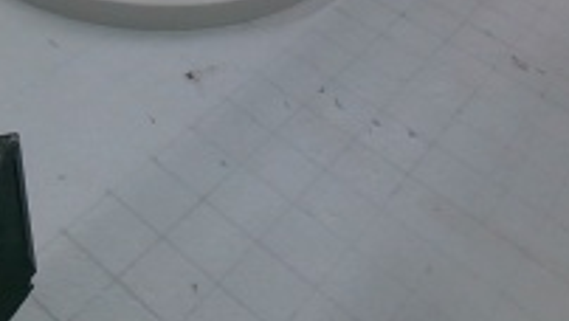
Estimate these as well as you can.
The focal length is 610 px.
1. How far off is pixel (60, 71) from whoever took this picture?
23.1 cm from the camera.
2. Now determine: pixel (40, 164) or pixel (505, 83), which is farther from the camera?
Pixel (505, 83), it's more distant.
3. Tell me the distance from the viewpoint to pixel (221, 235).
Around 19.9 cm.
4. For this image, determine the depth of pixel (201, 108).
The camera is 23.1 cm from pixel (201, 108).
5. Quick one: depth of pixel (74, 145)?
It's 21.1 cm away.
